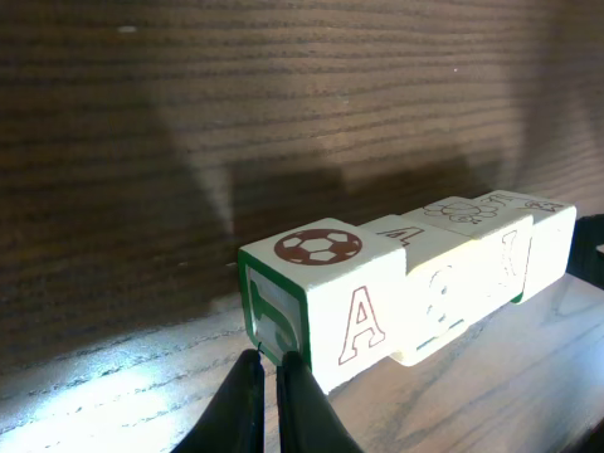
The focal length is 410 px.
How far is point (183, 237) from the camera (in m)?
0.10
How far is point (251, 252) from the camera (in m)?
0.10
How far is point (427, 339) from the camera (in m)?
0.11
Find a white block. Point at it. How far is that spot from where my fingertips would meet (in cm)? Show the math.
Where the fingertips would meet: pixel (267, 371), depth ≈ 9.5 cm
White block: pixel (322, 272), depth ≈ 8.6 cm
Ahead = object depth − fingertip depth = 8.6 − 9.5 = -0.9 cm
Right of the fingertips ≈ 1.2 cm
Down from the fingertips ≈ -2.4 cm
Straight-line distance = √(ahead² + right² + down²) = √((-0.9)² + 1.2² + (-2.4)²) = 2.8 cm
